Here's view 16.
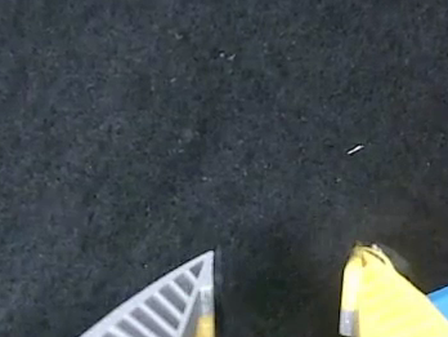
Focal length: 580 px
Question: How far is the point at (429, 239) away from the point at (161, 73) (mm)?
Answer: 81

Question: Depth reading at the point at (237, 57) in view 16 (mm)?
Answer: 151

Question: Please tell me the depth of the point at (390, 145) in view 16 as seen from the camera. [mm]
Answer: 152

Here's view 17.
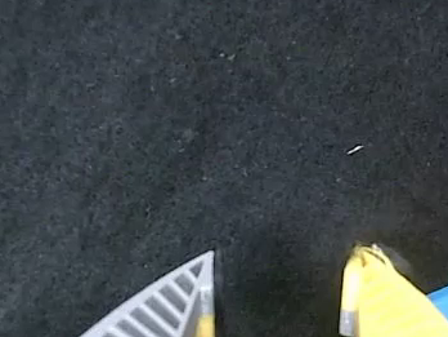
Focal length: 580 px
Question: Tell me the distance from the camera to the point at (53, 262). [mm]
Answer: 145

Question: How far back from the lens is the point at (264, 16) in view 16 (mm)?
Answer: 152

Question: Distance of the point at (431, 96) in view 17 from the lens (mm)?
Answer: 153

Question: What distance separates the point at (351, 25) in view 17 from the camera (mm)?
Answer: 153

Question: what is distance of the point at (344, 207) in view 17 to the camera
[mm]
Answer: 150

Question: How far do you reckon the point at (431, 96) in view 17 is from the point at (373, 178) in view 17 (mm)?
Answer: 27

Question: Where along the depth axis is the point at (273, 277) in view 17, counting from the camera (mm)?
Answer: 148

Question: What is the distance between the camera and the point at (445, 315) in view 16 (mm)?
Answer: 145

